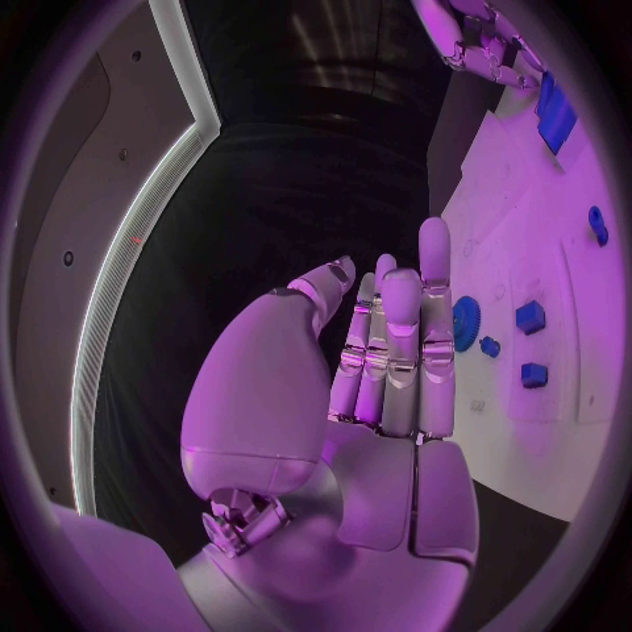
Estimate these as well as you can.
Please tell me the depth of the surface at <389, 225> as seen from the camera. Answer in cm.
~75 centimeters.
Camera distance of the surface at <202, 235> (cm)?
~86 centimeters.
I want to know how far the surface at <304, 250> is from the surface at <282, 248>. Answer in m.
~0.10 meters.
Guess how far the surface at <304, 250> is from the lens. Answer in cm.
~75 centimeters.
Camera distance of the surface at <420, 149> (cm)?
~87 centimeters.
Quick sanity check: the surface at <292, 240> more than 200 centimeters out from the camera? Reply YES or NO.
NO.
